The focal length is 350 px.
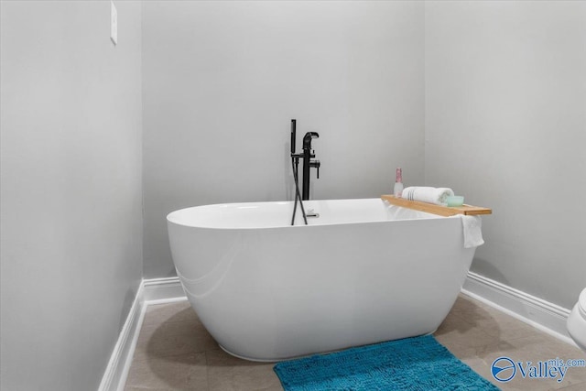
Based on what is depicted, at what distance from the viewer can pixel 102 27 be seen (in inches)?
47.1

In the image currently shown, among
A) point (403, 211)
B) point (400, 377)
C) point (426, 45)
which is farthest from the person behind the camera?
point (426, 45)

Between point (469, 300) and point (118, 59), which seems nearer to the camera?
point (118, 59)

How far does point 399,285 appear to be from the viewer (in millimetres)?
1534

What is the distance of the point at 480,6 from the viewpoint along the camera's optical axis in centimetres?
216

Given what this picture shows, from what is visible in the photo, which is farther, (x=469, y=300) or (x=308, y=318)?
(x=469, y=300)

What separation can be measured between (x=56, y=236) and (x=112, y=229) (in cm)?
56

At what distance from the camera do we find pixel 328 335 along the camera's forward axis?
1.50 meters

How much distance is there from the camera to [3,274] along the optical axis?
1.78ft

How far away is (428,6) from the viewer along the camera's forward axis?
103 inches

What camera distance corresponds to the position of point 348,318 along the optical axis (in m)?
1.50

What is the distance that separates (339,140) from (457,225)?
3.59 ft

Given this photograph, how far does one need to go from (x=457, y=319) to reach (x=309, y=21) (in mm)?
2069

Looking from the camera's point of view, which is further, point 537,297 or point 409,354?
point 537,297

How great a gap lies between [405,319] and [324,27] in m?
1.92

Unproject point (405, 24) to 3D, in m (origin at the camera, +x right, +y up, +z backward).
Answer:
(0.84, 1.28, -2.60)

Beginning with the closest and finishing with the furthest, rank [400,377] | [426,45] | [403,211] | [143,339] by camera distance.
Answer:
[400,377], [143,339], [403,211], [426,45]

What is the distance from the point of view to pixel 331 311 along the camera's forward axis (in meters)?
1.46

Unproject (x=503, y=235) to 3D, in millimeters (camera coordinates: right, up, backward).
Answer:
(1237, -237, -2045)

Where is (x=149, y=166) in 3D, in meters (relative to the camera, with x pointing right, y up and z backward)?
(-0.86, 0.18, -2.09)

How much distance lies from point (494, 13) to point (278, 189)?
168cm

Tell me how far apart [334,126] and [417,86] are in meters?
0.76

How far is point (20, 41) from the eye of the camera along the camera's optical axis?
612 mm
